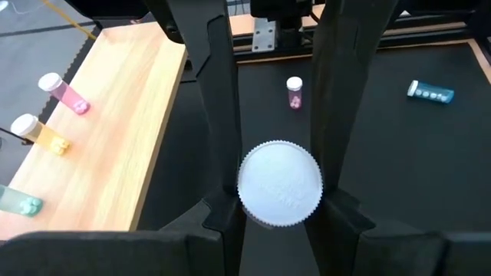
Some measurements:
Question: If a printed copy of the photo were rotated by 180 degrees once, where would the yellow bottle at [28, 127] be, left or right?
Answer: right

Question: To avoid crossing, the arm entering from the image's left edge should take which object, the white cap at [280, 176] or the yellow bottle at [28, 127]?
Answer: the yellow bottle

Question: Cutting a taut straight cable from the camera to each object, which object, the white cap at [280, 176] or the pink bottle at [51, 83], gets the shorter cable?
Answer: the white cap

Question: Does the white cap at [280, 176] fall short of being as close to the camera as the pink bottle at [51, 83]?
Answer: no

